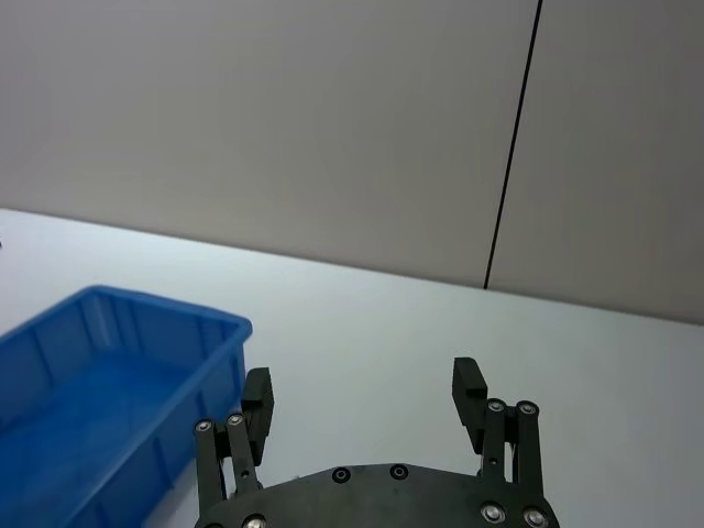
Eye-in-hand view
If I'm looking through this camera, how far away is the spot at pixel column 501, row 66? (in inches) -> 18 inches
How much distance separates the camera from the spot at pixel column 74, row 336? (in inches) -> 15 inches
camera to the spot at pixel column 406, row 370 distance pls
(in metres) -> 0.43 metres
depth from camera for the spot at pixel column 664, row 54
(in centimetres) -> 41 centimetres
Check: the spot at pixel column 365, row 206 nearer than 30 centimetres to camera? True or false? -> false
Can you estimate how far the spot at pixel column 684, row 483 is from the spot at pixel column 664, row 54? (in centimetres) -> 38 centimetres
